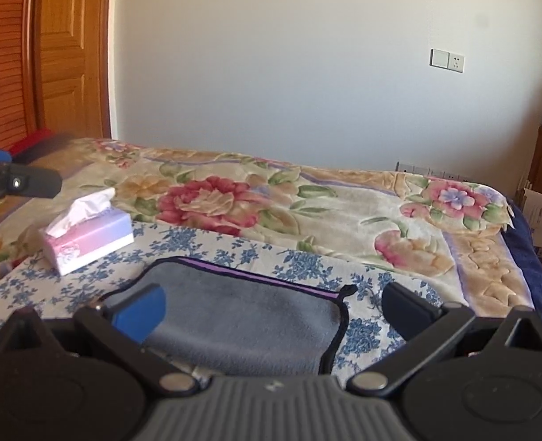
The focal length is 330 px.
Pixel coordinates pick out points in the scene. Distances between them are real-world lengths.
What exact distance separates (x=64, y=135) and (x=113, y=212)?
66.7 cm

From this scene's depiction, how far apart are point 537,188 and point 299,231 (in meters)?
1.347

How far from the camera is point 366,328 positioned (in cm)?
38.2

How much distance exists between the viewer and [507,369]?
0.050 meters

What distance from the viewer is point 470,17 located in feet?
3.515

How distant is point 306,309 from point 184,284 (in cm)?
16.6

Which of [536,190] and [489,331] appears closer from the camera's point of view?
[489,331]

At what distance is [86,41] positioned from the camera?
1415 millimetres

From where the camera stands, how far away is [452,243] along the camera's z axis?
602 millimetres

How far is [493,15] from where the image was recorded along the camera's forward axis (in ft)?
3.365

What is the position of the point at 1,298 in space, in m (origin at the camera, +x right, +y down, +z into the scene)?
(-0.396, 0.120, 0.351)

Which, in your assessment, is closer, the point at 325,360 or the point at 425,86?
the point at 325,360

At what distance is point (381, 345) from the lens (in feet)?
1.161

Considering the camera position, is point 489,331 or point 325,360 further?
point 325,360

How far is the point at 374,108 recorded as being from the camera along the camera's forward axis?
141.7 centimetres

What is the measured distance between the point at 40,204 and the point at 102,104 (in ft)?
4.405

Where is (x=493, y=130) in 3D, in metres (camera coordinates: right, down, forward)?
(1.072, -0.422, 1.268)

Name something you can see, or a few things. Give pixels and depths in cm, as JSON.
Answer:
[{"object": "blue-flowered cloth", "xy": [193, 245], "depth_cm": 53.6}, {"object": "wooden door", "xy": [64, 28], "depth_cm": 124.0}]
